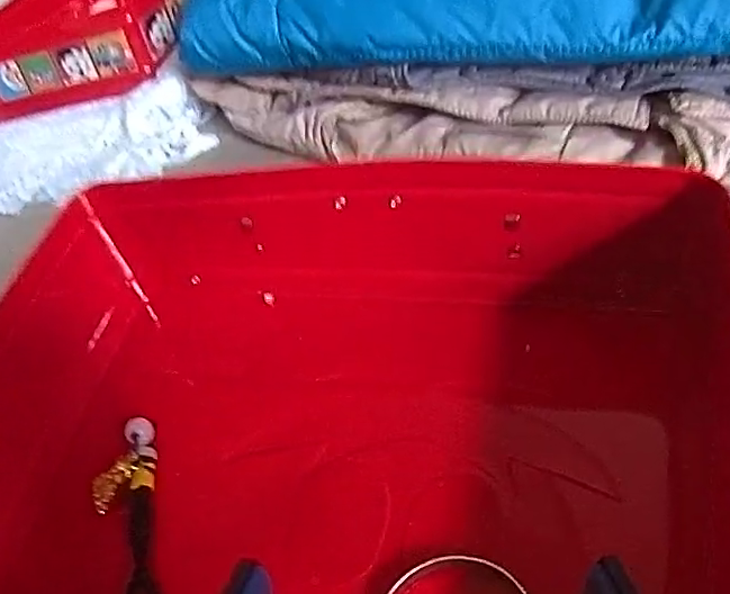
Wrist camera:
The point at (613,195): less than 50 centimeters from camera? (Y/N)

Y

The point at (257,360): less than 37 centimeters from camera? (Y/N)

Y

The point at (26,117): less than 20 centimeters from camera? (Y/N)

N

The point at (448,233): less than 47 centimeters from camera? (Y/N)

Y

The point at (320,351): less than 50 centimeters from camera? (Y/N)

Y

